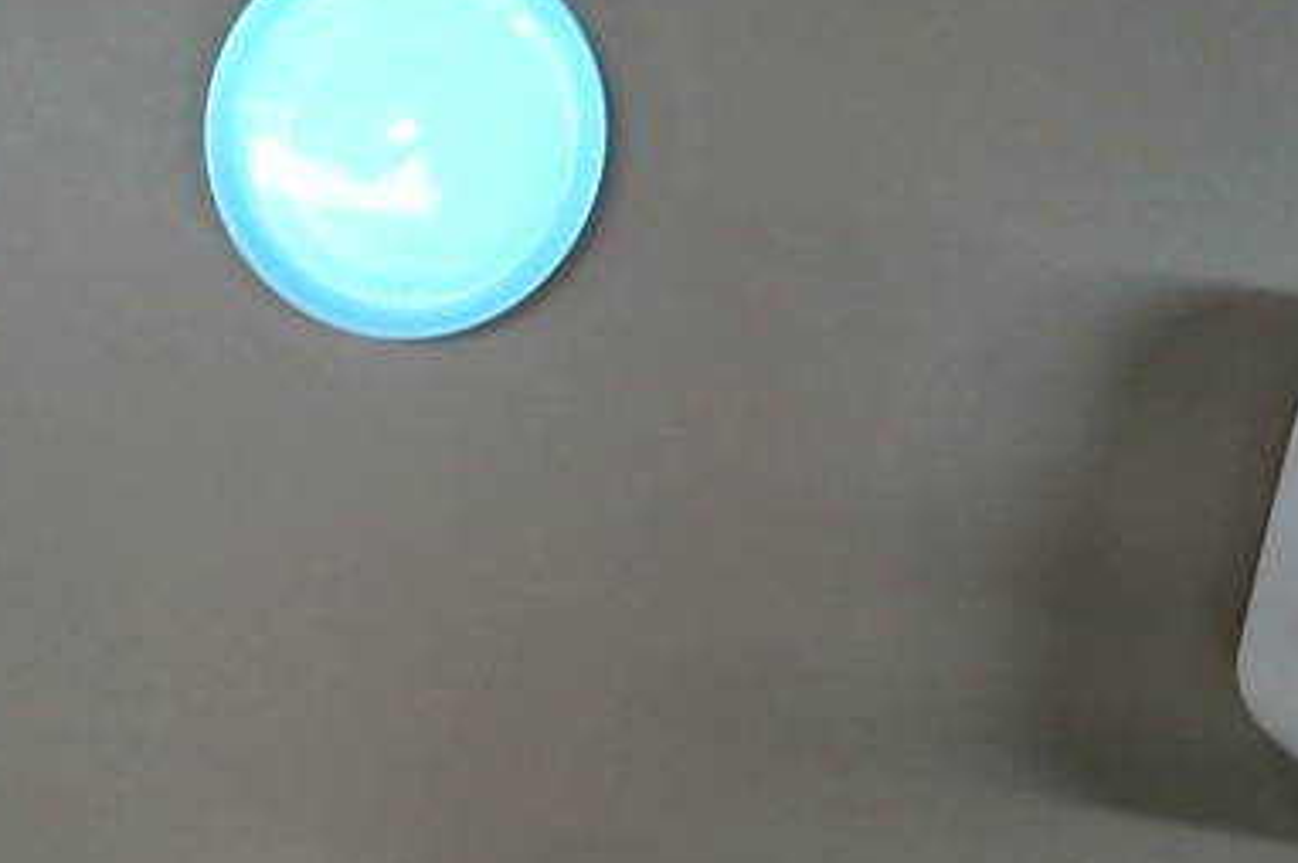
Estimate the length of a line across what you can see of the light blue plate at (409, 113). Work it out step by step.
Physical size ≈ 18.6 cm
Opposite edges: (208, 132), (606, 132)
Size in the image = 606 - 208 = 398 px
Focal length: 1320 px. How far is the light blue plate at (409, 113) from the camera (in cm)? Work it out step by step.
Depth = focal length · physical size / size in the image = 1320 · 18.6 / 398 = 61.7 cm
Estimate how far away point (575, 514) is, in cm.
64.2
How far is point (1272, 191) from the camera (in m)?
0.60
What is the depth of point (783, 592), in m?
0.64
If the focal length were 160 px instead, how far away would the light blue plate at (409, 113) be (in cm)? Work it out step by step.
Depth = focal length · physical size / size in the image = 160 · 18.6 / 398 = 7.5 cm
